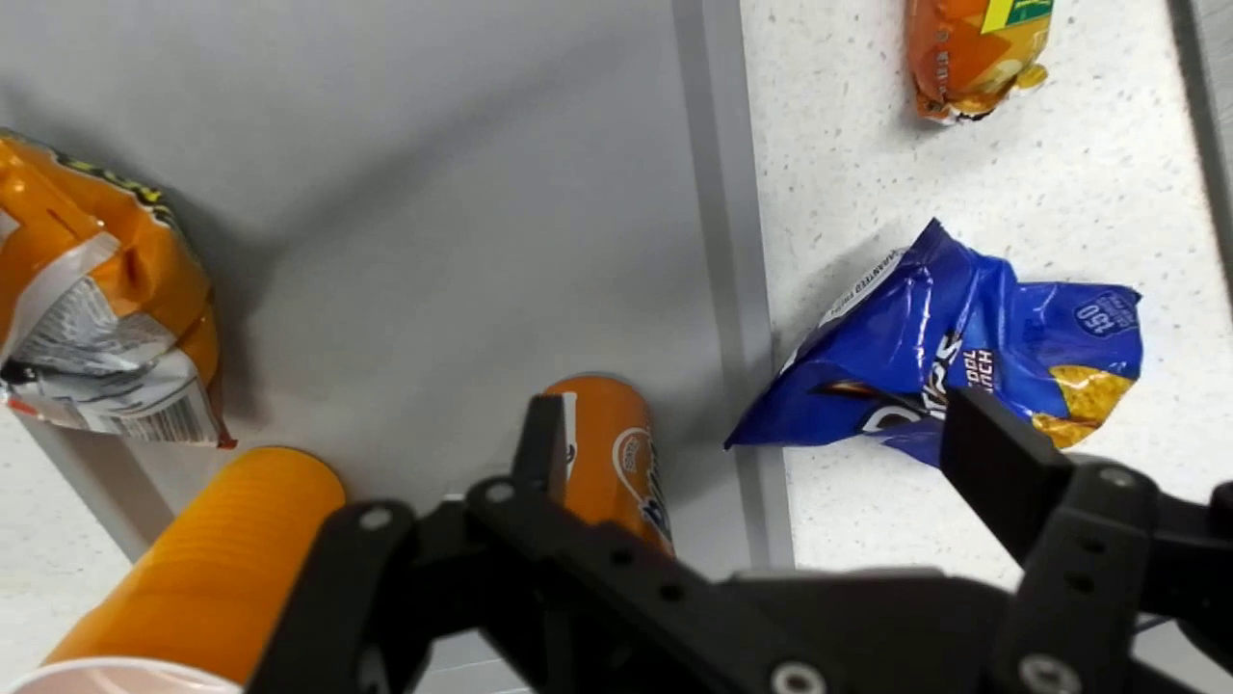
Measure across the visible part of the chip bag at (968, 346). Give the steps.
Actual span ~ 12.4 cm
Edges: (813, 331), (1141, 363)
Apparent span = sqrt((1141 - 813)**2 + (363 - 331)**2) = 330 px
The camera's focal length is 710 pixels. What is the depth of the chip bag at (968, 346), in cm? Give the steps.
Depth = focal length * actual span / apparent span = 710 * 12.4 / 330 = 26.7 cm
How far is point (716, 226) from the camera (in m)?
0.277
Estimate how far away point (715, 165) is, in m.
0.264
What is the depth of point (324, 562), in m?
0.099
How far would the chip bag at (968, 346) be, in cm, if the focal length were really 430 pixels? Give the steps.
Depth = focal length * actual span / apparent span = 430 * 12.4 / 330 = 16.2 cm
